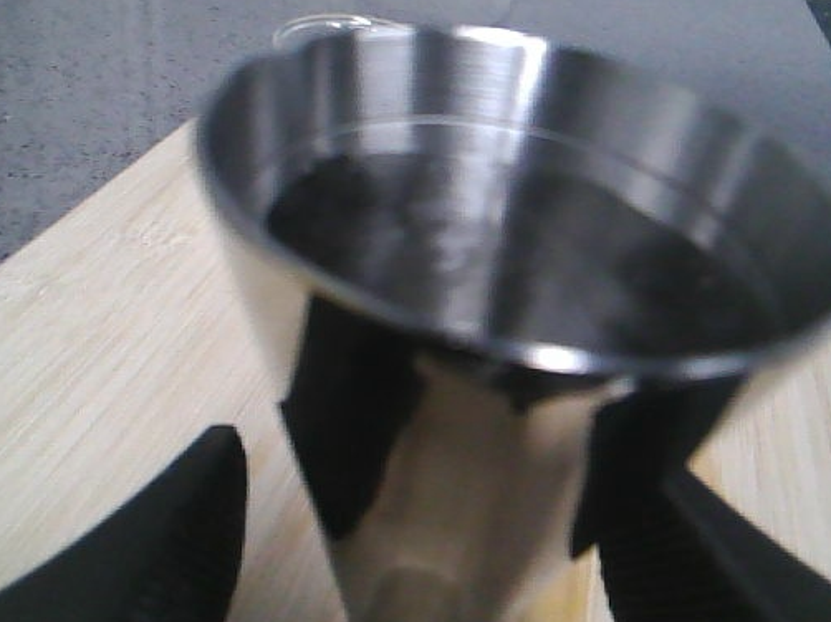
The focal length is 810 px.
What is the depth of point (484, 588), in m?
0.081
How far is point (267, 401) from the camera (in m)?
0.193
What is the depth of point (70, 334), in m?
0.200
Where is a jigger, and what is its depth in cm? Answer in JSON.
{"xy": [538, 257], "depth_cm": 9.8}
